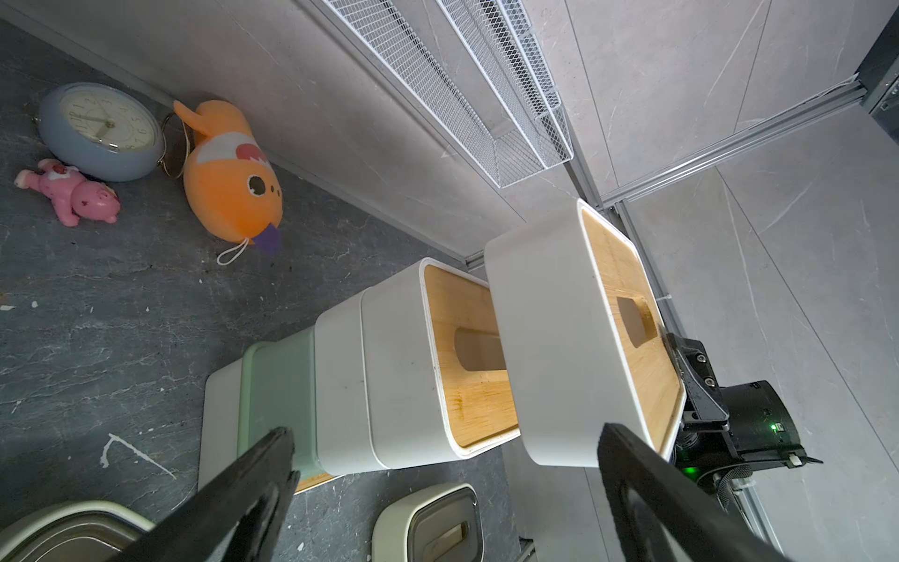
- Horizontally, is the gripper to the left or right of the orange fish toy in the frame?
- Right.
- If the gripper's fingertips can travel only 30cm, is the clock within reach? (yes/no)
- No.
